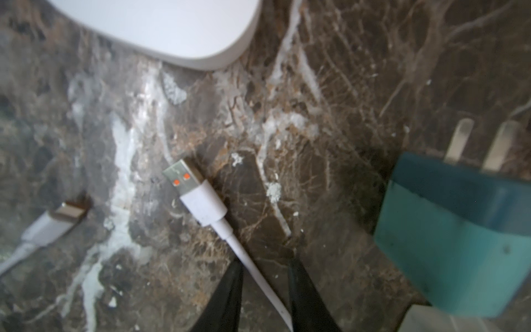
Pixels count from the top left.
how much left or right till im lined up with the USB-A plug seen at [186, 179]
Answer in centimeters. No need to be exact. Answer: 3 cm to the left.
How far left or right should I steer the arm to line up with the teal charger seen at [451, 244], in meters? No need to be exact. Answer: 0.06 m to the right.
